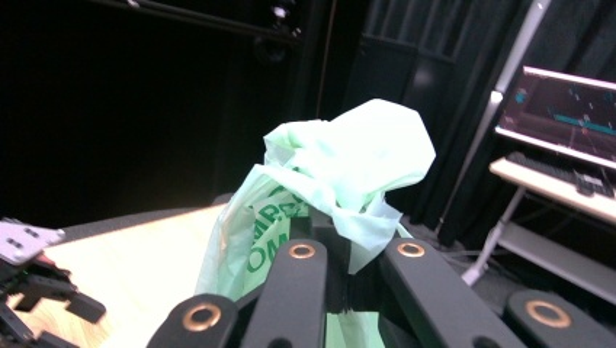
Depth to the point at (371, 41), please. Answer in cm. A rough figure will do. About 157 centimetres.
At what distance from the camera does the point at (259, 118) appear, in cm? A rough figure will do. About 159 centimetres.
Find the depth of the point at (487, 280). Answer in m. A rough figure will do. About 1.88 metres.
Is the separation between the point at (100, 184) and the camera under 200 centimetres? Yep.
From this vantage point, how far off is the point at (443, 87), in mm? About 1892 millimetres.
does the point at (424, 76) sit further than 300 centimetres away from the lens Nope.
